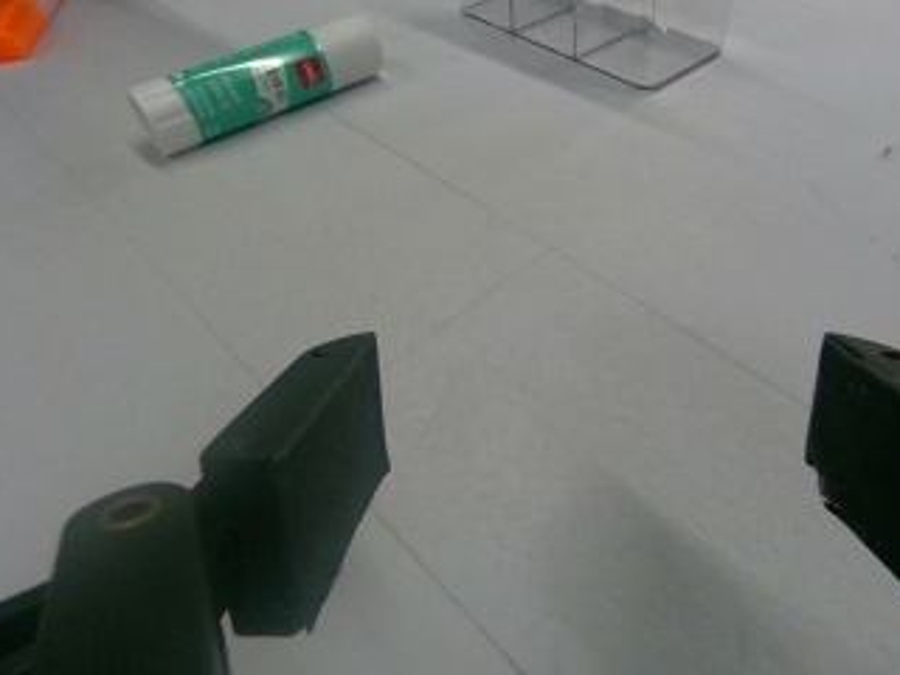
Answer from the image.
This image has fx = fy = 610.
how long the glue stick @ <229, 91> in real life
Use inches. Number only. 3.8
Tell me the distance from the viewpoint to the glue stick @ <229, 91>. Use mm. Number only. 230
